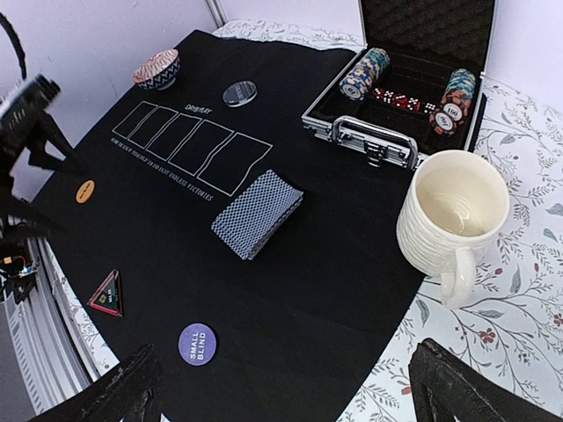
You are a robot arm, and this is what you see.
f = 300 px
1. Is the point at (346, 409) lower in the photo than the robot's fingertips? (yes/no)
yes
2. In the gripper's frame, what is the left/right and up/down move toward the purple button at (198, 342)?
left 3.6 inches; down 6.4 inches
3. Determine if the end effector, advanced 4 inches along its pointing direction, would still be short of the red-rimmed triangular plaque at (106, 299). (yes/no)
yes
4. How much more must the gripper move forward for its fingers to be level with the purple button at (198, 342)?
5.5 inches
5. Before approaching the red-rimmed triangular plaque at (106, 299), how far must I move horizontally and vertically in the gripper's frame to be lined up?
left 9.4 inches; down 6.6 inches
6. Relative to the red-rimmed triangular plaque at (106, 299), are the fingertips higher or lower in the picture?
lower
